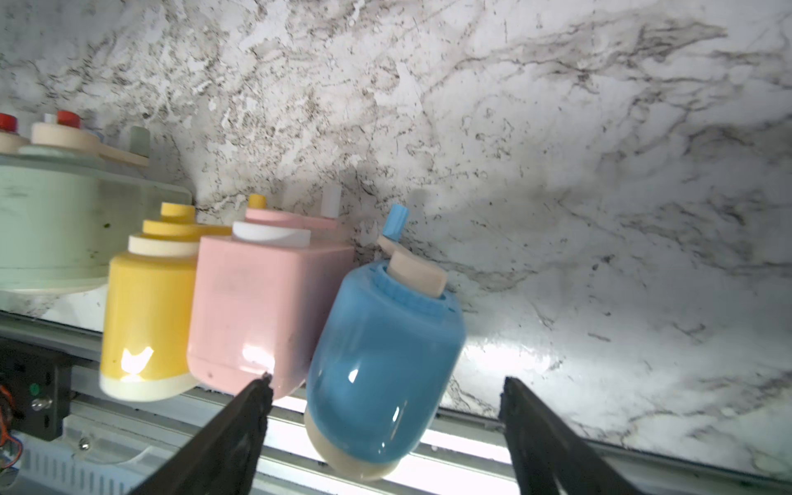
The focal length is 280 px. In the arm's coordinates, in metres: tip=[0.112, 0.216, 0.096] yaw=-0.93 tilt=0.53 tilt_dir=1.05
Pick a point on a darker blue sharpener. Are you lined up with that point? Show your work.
Darker blue sharpener: at (385, 342)
Spot straight below the gripper: (392, 386)
Error right in the picture ≈ -0.003 m
Error up in the picture ≈ 0.015 m
Picture right, in the arm's axes = (cos(yaw), sin(yaw)) = (cos(-0.93), sin(-0.93)) = (0.598, -0.802)
Picture up, in the arm's axes = (-sin(yaw), cos(yaw)) = (0.802, 0.598)
Move = error right × picture right + error up × picture up = -0.003 × (0.598, -0.802) + 0.015 × (0.802, 0.598) = (0.010, 0.011) m
Target = tip + move = (0.112, 0.216) + (0.010, 0.011) = (0.122, 0.227) m
Distance to move = √(0.010² + 0.011²) = 0.015 m
Lined up (within 0.02 m)? 0.015 < 0.02, so yes
